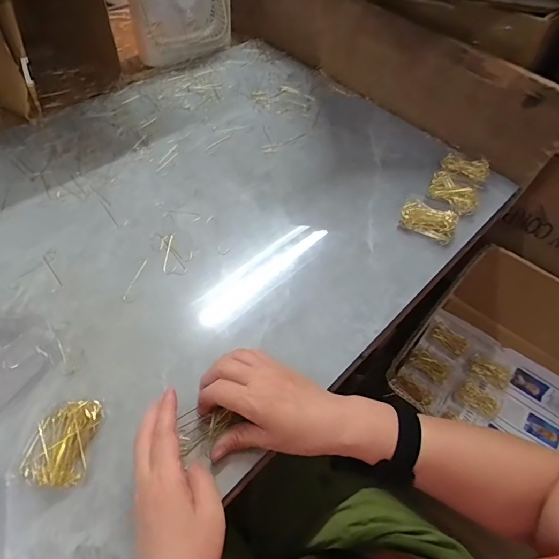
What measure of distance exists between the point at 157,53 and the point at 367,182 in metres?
0.510

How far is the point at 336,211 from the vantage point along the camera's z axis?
1.844 feet

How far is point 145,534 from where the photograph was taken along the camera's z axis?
274mm

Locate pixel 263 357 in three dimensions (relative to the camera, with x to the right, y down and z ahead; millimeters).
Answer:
(-16, 76, 384)

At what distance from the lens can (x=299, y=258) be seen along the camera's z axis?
0.501m

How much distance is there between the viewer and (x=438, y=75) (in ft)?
2.109

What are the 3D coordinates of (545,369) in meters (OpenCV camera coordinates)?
(0.493, 0.166, 0.732)

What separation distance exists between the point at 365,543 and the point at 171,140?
610mm

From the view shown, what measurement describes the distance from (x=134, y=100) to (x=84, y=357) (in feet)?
1.556

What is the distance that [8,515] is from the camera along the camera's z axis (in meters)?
0.320

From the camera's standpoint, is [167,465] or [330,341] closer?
[167,465]

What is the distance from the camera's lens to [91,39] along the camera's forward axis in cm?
67.2

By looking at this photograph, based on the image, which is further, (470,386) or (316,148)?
(470,386)

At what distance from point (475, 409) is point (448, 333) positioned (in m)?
0.150

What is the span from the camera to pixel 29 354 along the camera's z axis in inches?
15.52

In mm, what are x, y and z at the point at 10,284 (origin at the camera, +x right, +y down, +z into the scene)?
(-303, 6, 446)

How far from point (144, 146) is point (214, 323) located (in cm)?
33.7

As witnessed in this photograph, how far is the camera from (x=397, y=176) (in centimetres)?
60.9

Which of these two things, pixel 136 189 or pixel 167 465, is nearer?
pixel 167 465

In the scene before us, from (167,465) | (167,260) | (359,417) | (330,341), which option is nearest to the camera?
(167,465)

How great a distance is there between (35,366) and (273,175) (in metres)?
0.389

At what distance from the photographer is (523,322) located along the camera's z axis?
705mm

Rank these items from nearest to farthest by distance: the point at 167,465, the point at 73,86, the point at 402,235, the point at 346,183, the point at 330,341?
the point at 167,465 < the point at 330,341 < the point at 402,235 < the point at 346,183 < the point at 73,86
